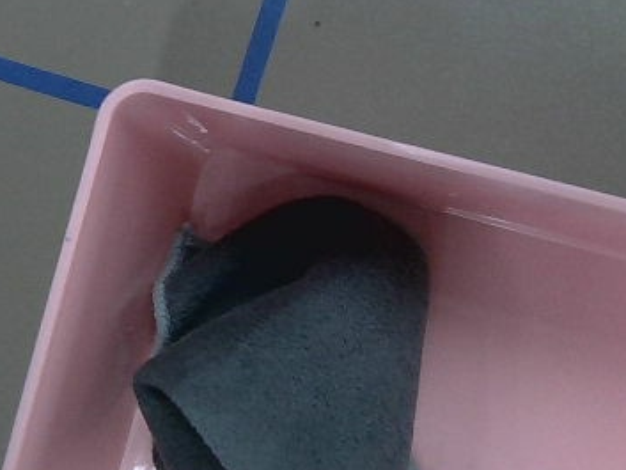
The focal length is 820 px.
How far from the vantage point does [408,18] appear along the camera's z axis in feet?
1.141

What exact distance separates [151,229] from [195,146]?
0.134 ft

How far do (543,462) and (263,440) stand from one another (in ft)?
0.422

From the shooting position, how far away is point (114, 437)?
33.6 cm

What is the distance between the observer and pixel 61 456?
288mm

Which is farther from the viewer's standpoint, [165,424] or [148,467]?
[148,467]

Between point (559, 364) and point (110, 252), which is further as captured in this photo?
point (559, 364)

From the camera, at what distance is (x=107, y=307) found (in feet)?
0.954

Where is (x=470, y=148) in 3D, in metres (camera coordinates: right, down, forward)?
(0.066, -0.036, 0.345)

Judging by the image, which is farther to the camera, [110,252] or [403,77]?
[403,77]

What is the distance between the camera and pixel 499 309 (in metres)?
0.340

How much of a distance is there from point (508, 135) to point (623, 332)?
0.302ft

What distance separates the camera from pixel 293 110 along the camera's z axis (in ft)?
1.155

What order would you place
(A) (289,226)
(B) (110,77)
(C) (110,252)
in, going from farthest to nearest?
(B) (110,77) → (A) (289,226) → (C) (110,252)

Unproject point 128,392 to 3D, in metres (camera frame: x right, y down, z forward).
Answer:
(-0.076, 0.065, 0.337)

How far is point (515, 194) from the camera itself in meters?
0.257

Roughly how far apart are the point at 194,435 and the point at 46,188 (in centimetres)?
13.8

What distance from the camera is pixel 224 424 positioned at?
0.273 meters

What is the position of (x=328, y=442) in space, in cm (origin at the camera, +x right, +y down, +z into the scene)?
(0.5, 7.2, 28.6)

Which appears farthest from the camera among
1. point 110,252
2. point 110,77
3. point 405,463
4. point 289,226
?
point 110,77

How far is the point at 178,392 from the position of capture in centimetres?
27.3

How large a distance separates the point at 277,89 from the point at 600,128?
13.5 cm

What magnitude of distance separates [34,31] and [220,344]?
7.04 inches
